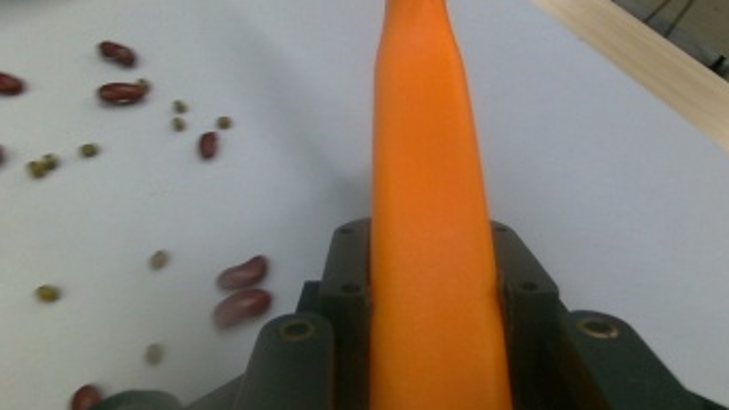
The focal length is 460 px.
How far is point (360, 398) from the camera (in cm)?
7.8
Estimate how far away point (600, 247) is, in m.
0.175
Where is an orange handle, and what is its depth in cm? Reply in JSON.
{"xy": [441, 402], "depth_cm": 7.1}
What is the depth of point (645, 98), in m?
0.231
